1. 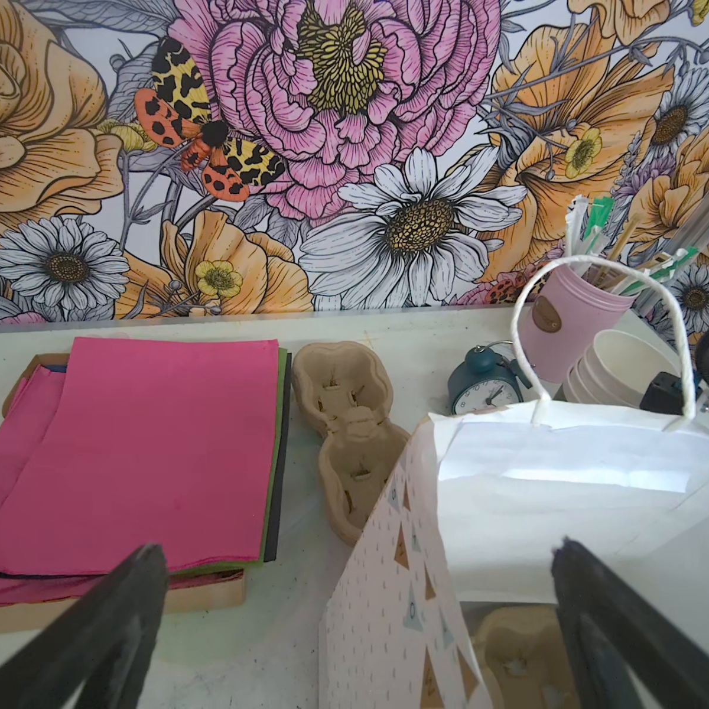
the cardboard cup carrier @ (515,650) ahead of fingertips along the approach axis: 0.124 metres.
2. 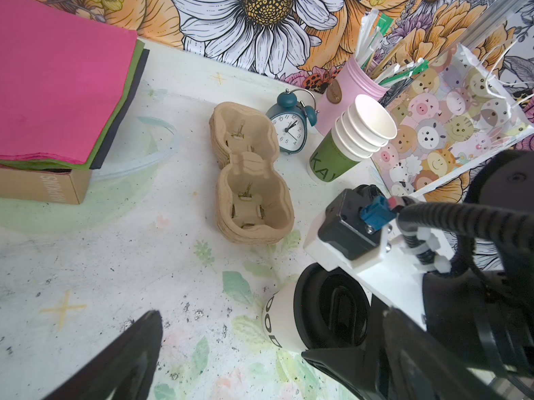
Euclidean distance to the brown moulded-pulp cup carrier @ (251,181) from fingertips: 0.248 metres.
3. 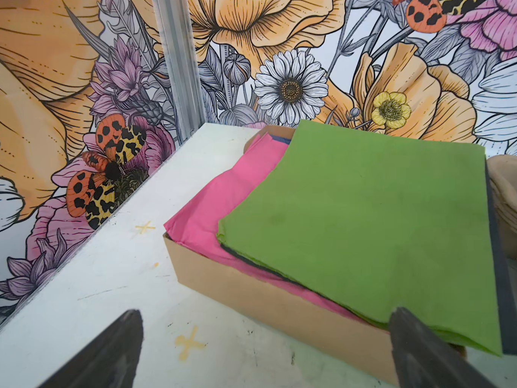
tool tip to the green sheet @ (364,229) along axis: 0.106 metres.
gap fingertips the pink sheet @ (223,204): 0.156 metres.
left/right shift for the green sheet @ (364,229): 0.082 metres to the right.
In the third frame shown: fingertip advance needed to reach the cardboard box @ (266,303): 0.064 metres.
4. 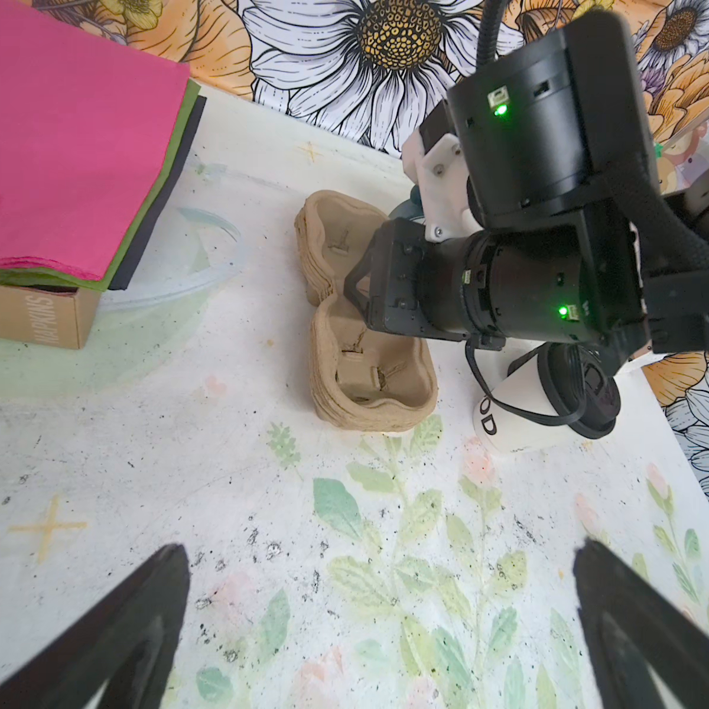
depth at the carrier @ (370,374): 0.349 metres.
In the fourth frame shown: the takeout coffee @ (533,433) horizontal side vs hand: Right.
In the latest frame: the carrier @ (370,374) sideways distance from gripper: 0.008 metres to the left.
